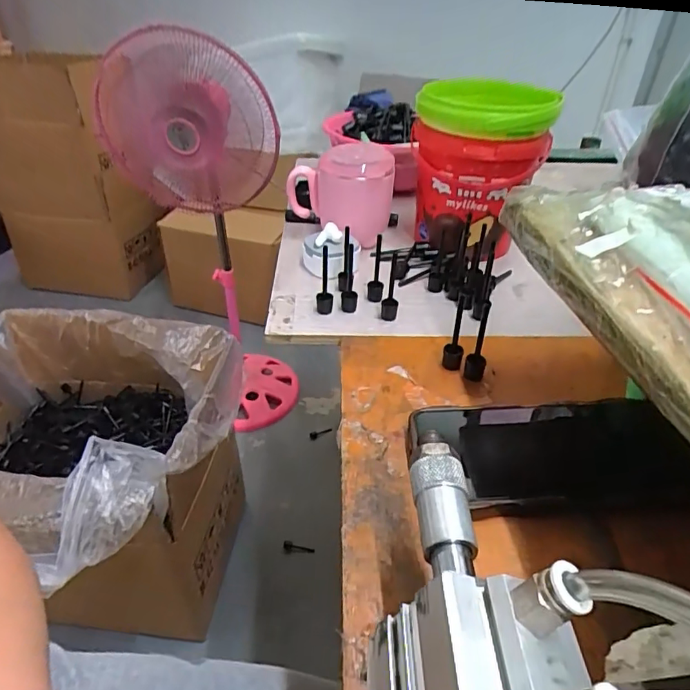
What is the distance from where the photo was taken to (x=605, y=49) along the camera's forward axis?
1.384m

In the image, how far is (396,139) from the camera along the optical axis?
63.9 cm

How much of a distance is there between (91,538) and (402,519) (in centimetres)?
43.8

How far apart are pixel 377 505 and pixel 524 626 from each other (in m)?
0.147

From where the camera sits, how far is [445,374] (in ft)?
1.266

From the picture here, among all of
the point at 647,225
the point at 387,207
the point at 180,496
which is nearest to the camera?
the point at 647,225

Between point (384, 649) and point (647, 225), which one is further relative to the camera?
point (647, 225)

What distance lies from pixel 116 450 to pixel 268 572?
0.533 meters

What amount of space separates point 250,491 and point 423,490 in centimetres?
102.6

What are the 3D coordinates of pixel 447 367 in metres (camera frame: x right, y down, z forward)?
(0.079, 0.018, 0.391)

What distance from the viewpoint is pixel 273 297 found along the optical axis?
1.541ft

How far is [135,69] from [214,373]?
0.582 meters

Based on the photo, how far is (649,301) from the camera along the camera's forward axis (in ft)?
0.698

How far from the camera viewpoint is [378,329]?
43.8cm

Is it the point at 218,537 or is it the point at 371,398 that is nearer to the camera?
the point at 371,398

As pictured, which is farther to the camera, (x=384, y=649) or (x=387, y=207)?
(x=387, y=207)

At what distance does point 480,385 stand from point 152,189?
903mm

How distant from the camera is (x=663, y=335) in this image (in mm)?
196

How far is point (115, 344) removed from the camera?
936 millimetres

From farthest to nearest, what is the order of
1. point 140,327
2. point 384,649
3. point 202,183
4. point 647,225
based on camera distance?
point 202,183
point 140,327
point 647,225
point 384,649

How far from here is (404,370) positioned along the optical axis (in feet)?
1.267

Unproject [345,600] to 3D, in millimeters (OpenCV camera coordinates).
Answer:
(0, 124, 247)

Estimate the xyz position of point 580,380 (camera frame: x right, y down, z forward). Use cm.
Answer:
(17.4, 2.6, 37.6)
